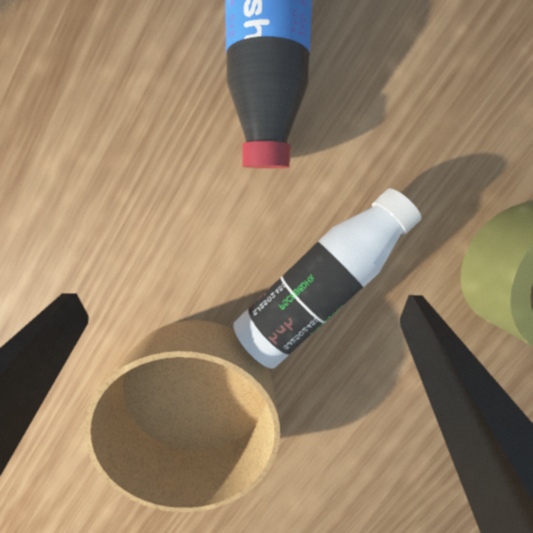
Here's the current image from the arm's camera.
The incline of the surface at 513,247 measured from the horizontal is 90°.
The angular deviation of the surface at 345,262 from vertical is 73°.
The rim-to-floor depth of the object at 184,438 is 48 mm.
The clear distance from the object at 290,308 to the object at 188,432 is 7 mm.
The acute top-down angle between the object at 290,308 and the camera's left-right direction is 45°.
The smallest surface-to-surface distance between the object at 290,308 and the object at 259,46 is 50 mm.
